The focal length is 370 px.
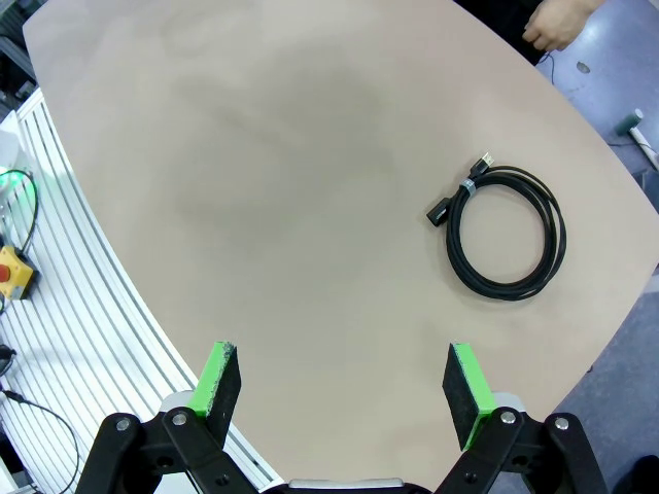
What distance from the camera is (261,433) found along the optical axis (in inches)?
14.41

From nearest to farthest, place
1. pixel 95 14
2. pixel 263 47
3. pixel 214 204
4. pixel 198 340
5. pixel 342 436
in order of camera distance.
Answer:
pixel 342 436
pixel 198 340
pixel 214 204
pixel 263 47
pixel 95 14

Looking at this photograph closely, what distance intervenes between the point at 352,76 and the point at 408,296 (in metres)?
0.281

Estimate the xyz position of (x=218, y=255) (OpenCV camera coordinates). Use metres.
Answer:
(-0.124, 0.002, 0.403)

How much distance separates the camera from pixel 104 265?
0.560 m

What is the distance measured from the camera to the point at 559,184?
1.312ft

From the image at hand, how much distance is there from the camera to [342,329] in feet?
1.256

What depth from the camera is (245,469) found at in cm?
49.7

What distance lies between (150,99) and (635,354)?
6.023 feet

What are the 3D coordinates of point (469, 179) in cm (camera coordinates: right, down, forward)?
(15.3, -8.2, 38.7)

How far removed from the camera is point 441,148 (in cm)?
41.4

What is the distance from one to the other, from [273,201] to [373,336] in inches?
7.22

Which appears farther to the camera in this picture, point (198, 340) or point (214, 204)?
point (214, 204)

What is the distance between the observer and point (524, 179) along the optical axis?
387 mm

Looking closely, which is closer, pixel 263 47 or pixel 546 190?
pixel 546 190

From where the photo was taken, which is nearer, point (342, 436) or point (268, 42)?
point (342, 436)

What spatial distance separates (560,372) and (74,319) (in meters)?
0.748

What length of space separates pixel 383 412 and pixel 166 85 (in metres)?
0.500

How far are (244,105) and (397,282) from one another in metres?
0.286

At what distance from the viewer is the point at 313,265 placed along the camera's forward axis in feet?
1.299

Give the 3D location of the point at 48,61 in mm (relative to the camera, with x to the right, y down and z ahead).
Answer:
(-531, -363, 486)

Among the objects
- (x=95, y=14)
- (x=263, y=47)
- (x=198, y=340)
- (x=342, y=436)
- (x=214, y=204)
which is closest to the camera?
(x=342, y=436)

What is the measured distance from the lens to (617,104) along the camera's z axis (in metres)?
1.368
